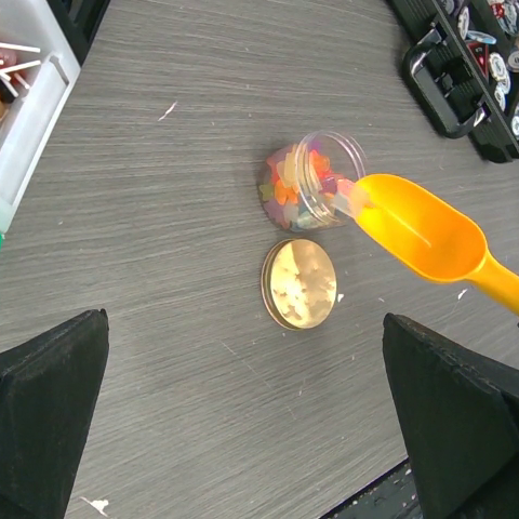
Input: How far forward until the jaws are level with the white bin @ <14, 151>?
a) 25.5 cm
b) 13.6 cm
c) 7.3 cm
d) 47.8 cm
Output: b
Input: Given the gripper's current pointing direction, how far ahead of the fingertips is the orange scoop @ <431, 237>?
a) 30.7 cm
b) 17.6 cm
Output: b
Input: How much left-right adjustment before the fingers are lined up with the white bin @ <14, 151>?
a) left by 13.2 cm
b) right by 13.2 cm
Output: a
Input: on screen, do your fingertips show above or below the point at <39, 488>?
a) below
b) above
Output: b
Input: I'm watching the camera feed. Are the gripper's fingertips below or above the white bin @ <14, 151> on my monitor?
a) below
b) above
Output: a
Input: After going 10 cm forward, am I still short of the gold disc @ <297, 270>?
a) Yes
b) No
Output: a
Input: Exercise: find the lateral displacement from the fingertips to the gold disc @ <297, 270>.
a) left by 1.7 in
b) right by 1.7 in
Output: b
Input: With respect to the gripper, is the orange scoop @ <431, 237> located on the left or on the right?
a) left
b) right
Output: b
